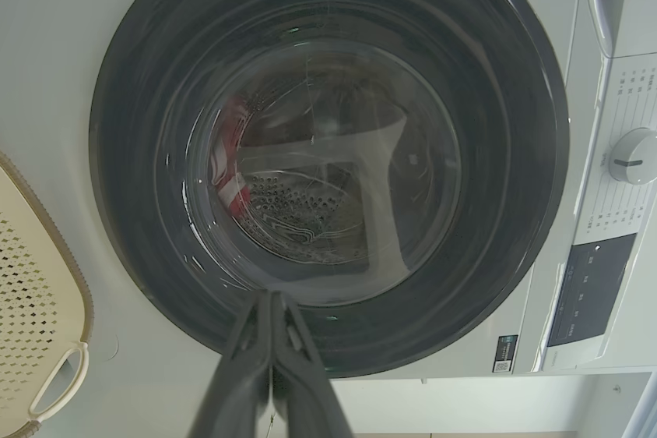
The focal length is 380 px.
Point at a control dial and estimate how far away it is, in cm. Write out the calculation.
Pixel: (637, 156)
Opposite edges: (630, 183), (649, 129)
Size in pixels = sqrt((649 - 630)^2 + (183 - 129)^2) = 57 px
Physical size: about 4.8 cm
Depth = focal length * physical size / size in pixels = 380 * 4.8 / 57 = 32.0 cm
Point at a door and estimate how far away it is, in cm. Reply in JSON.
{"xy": [128, 199], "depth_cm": 37.9}
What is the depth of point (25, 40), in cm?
34.0
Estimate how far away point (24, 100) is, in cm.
36.5
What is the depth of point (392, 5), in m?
0.30
